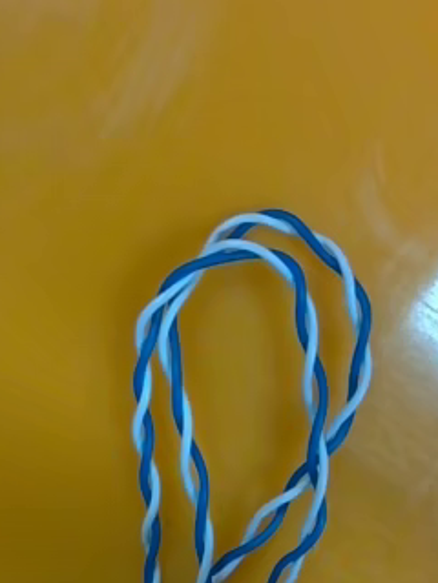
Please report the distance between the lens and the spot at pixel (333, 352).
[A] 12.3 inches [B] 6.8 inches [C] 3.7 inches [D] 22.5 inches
[C] 3.7 inches
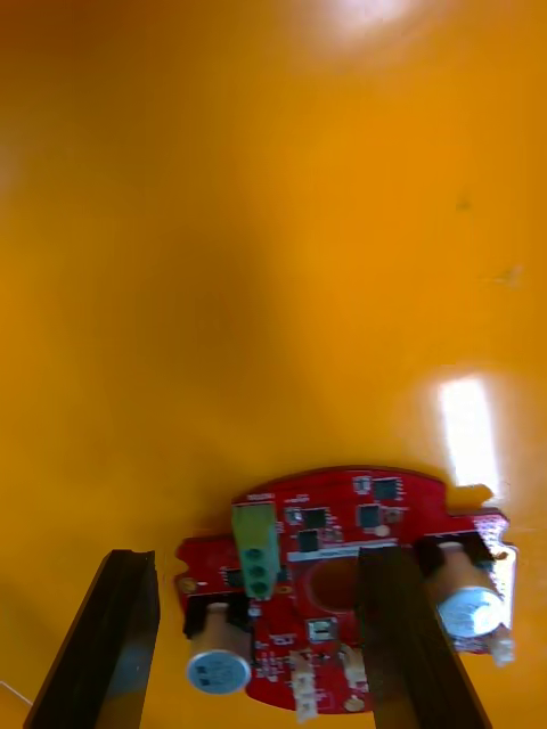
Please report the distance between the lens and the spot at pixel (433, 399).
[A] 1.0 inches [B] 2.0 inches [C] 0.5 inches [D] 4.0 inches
[D] 4.0 inches
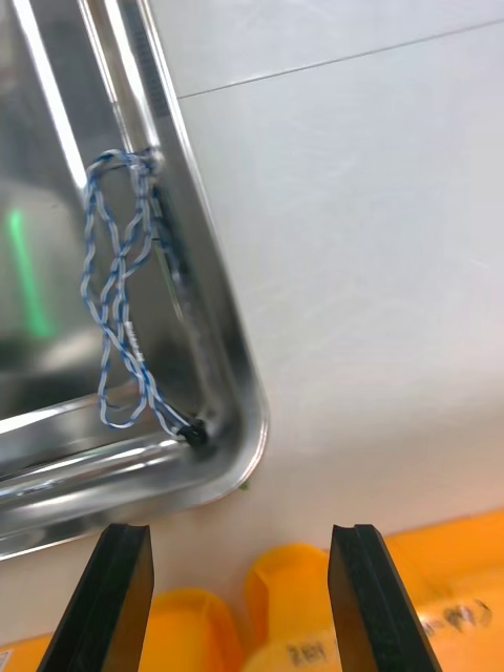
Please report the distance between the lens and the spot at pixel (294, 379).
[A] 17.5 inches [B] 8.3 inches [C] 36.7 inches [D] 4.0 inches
[B] 8.3 inches
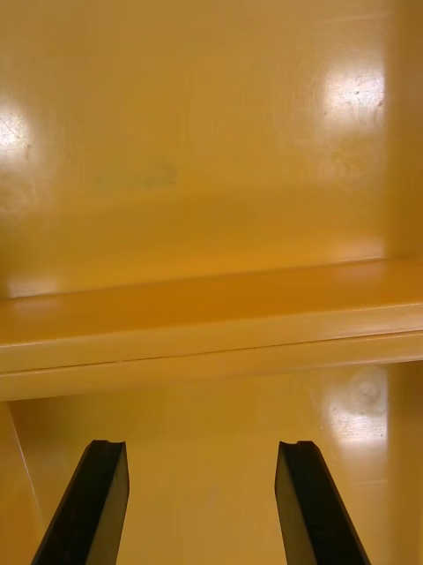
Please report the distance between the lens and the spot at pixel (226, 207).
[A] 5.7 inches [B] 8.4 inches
[B] 8.4 inches
